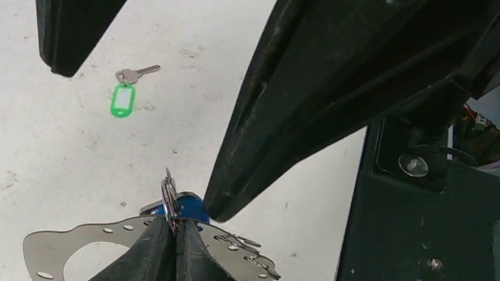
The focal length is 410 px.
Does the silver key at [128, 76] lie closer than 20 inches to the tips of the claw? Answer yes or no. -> Yes
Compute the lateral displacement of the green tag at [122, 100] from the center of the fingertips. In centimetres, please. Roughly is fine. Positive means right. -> -7
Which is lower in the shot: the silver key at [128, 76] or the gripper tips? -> The gripper tips
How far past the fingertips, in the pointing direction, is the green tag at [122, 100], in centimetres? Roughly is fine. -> 27
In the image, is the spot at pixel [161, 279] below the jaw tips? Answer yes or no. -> Yes
